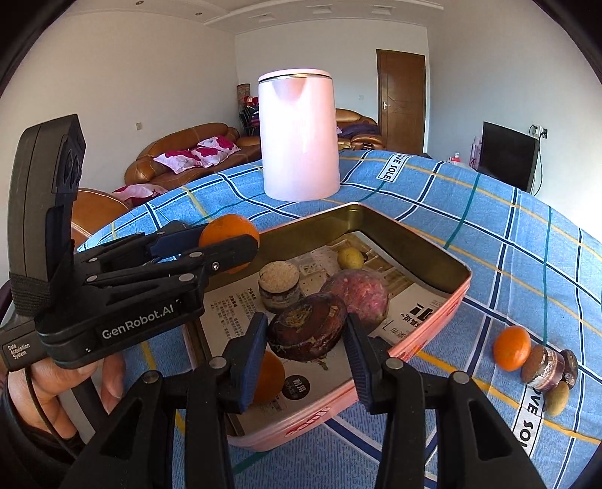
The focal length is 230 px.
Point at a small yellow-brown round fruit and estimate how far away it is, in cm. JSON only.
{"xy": [350, 257], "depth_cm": 20.6}
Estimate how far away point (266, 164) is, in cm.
35.9
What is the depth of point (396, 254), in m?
0.221
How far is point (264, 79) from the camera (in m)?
0.267
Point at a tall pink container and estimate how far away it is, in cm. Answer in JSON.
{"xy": [297, 119], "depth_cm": 29.1}
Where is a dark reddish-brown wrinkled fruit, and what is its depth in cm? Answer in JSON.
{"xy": [308, 328], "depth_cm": 10.0}
